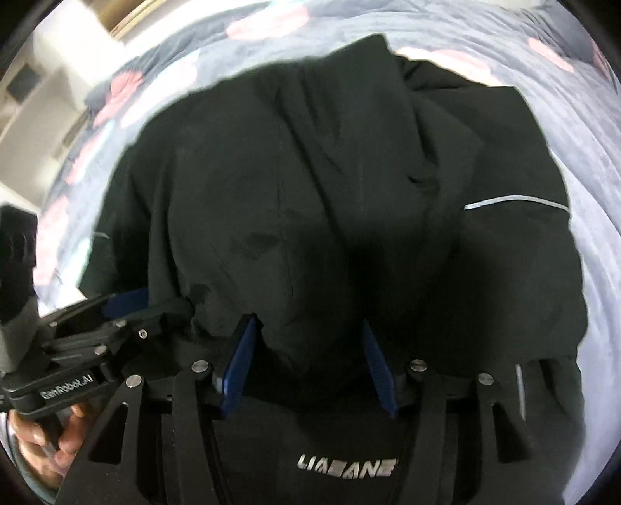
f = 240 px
The spot at pixel column 326, row 455 is how far from the camera? Tell me briefly.

The camera is separated from the spot at pixel column 326, row 455 by 10.7 centimeters.

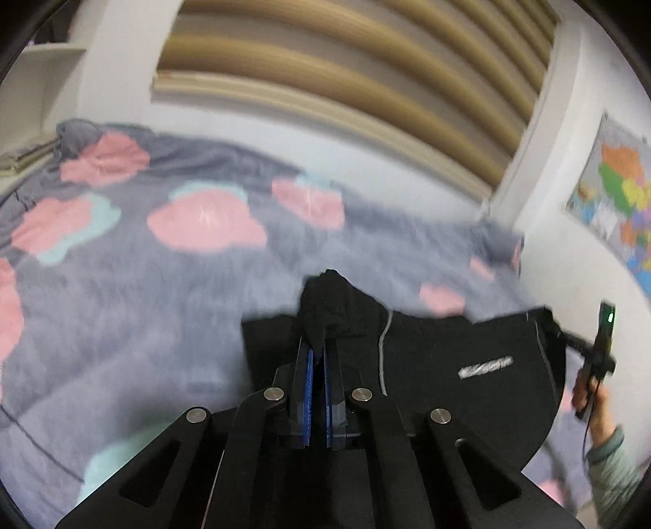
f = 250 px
The spot at pixel column 491, row 313 is how far from the camera? Tell me briefly.

The camera is separated from the spot at pixel column 491, row 313 by 63.1 centimeters.

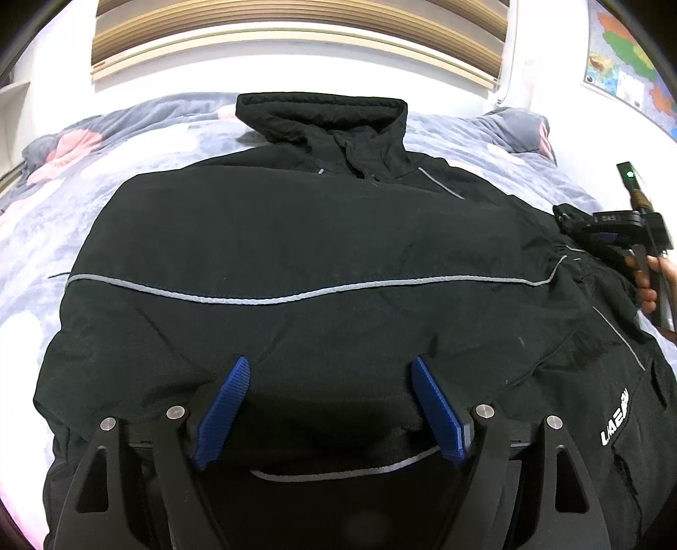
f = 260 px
The spot at pixel column 137, row 338 is how far from the camera? Tell me briefly.

The camera is separated from the spot at pixel column 137, row 338 by 9.6 centimeters.

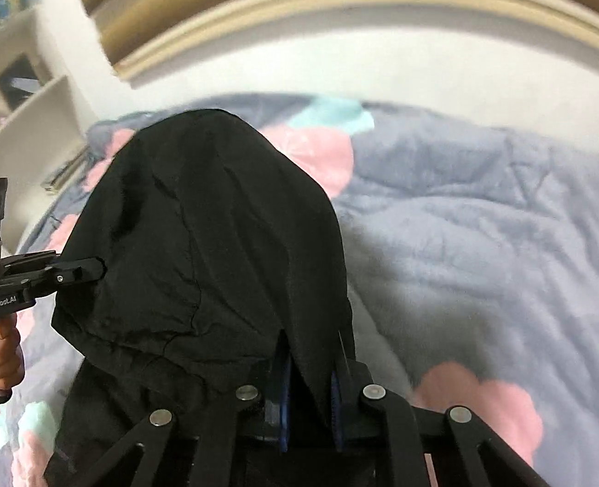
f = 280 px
The spot at pixel column 404, row 248 is how far from the camera? Tell me briefly.

The camera is separated from the spot at pixel column 404, row 248 by 31.4 centimeters.

